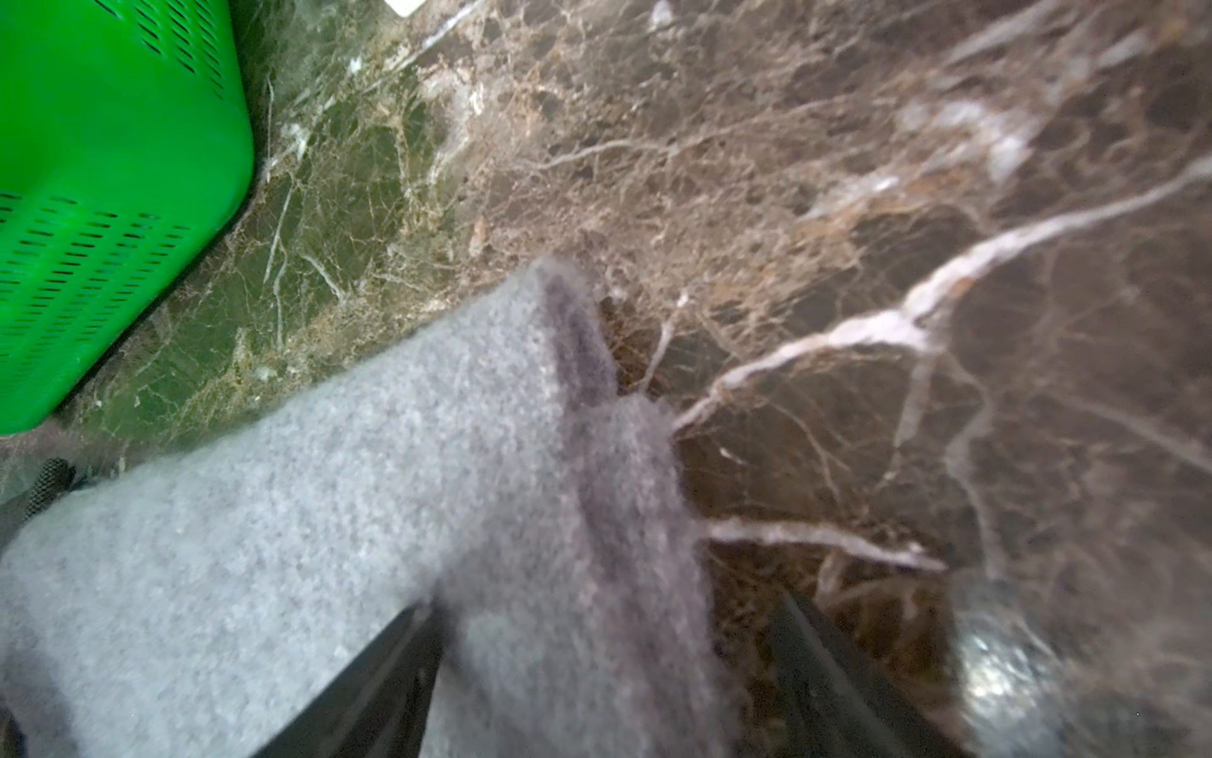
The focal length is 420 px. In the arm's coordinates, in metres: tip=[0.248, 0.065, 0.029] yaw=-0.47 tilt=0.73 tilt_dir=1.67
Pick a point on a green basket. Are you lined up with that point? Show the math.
Green basket: pixel (124, 114)
Going straight down, the gripper lands at: (637, 593)
Offset right in the image ~ -0.181 m
Offset up in the image ~ 0.148 m
Image right, in the arm's axes = (cos(yaw), sin(yaw)) = (cos(-0.47), sin(-0.47)) = (0.892, -0.453)
Image up, in the arm's axes = (-sin(yaw), cos(yaw)) = (0.453, 0.892)
Move = offset right * image right + offset up * image up = -0.181 * (0.892, -0.453) + 0.148 * (0.453, 0.892) = (-0.094, 0.214) m
New position = tip + move = (0.248, 0.065) + (-0.094, 0.214) = (0.154, 0.279) m
Length of the move = sqrt((-0.094)**2 + 0.214**2) = 0.234 m
Lined up (within 0.02 m)? 0.234 >= 0.02, so no
